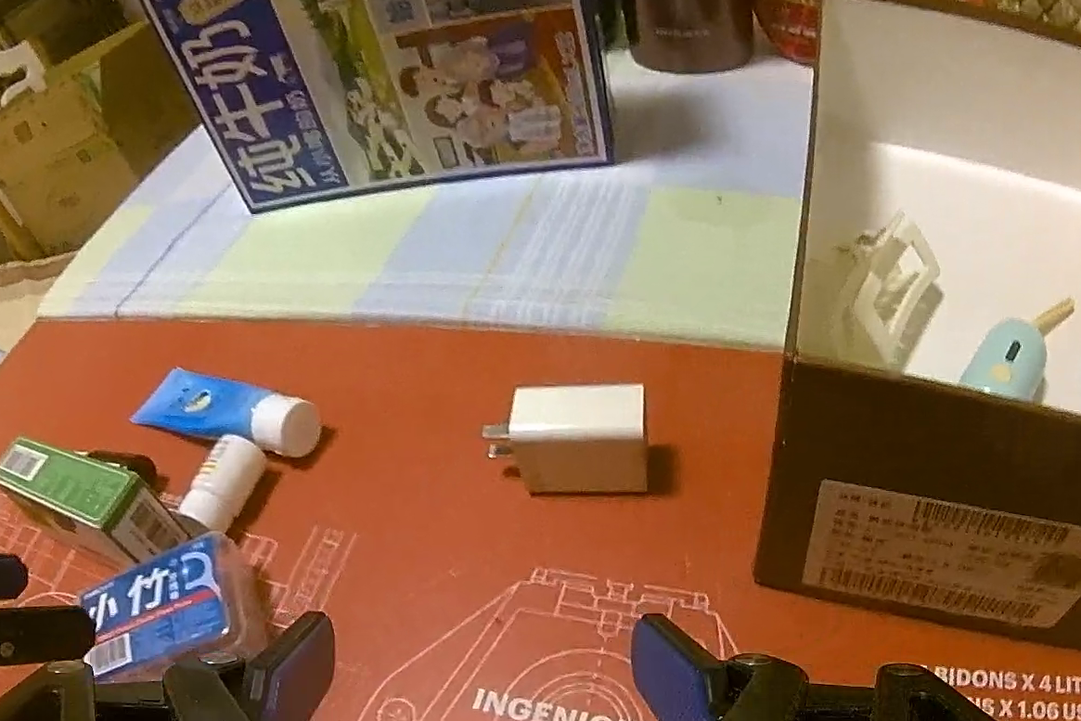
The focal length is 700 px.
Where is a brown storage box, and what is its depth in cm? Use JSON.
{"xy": [978, 534], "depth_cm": 16.3}
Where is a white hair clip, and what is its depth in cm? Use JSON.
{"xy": [890, 283], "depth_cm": 26.9}
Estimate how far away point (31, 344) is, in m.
0.489
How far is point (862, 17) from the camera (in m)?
0.313
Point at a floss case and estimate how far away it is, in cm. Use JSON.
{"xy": [171, 608], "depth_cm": 25.5}
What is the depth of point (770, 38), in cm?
47.3
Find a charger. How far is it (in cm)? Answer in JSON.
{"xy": [579, 438], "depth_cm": 25.4}
